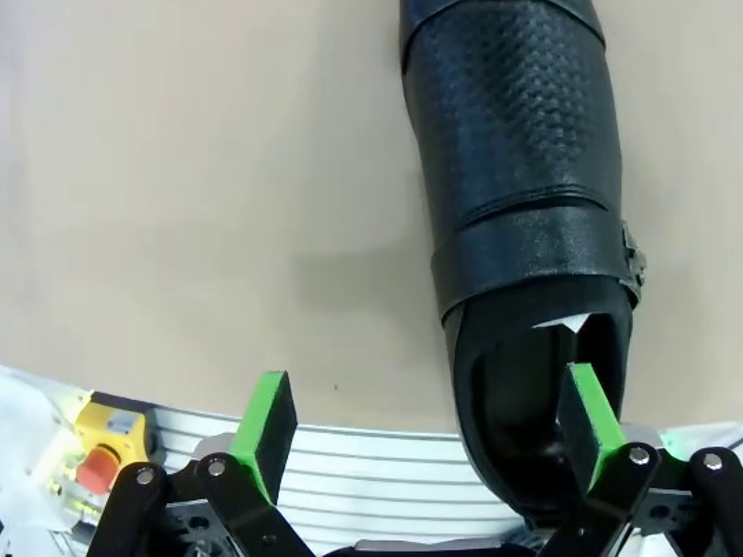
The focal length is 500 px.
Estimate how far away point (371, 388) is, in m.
0.266
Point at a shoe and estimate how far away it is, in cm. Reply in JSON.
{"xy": [538, 268], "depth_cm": 14.2}
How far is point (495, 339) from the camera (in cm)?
14.9
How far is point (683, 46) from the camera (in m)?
0.207
